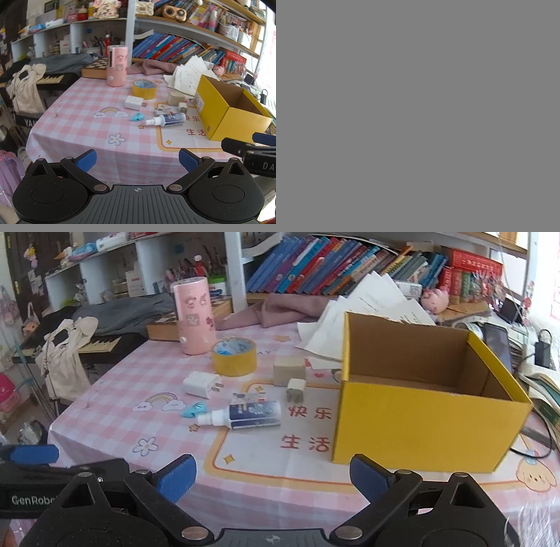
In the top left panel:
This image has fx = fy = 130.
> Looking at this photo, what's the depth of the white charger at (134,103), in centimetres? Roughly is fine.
39 cm, roughly.
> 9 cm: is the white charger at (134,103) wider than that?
nope
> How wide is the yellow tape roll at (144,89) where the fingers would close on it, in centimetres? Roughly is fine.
The yellow tape roll at (144,89): about 9 cm.
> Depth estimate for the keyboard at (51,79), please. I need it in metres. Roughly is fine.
Close to 0.52 m.
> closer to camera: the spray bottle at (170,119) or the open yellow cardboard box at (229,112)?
The open yellow cardboard box is in front.
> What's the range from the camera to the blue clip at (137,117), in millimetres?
The blue clip at (137,117) sits about 362 mm away.
